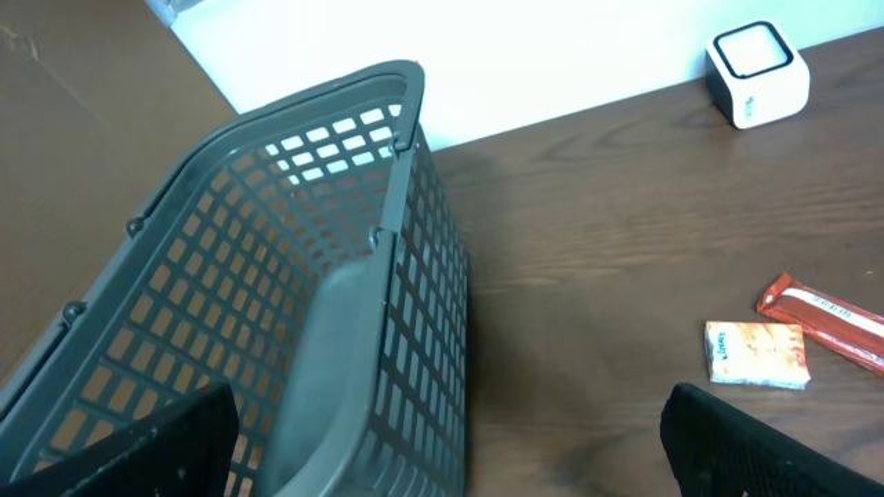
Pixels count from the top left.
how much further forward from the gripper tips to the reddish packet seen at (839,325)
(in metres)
0.245 metres

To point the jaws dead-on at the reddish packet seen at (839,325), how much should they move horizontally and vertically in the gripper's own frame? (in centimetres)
right by 34.0 centimetres, then down by 15.6 centimetres

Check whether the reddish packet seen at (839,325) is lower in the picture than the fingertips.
no

